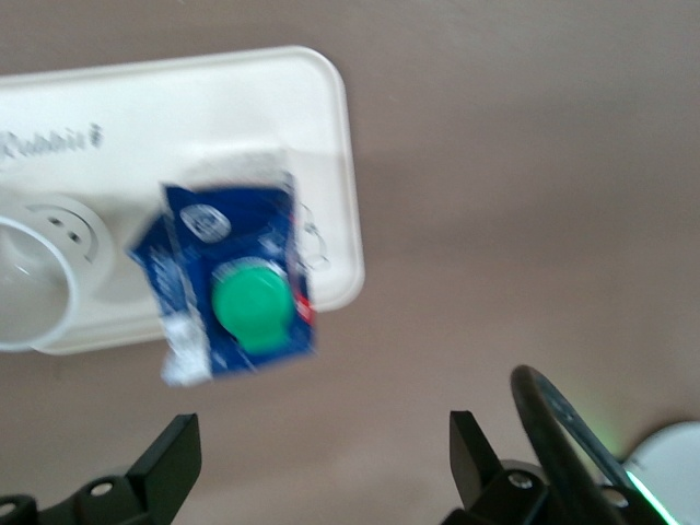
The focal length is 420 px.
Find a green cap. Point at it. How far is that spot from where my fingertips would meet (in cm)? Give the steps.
Where the fingertips would meet: pixel (324, 418), depth ≈ 16.4 cm
Green cap: pixel (252, 300), depth ≈ 18.0 cm
Forward = object depth − fingertip depth = 18.0 − 16.4 = 1.6 cm
Right of the fingertips ≈ -3.2 cm
Down from the fingertips ≈ -4.4 cm
Distance = √(forward² + right² + down²) = √(1.6² + (-3.2)² + (-4.4)²) = 5.7 cm
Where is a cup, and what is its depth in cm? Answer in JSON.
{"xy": [57, 246], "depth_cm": 27.3}
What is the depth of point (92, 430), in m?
0.421
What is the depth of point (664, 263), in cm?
45.4
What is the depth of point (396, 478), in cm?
50.8
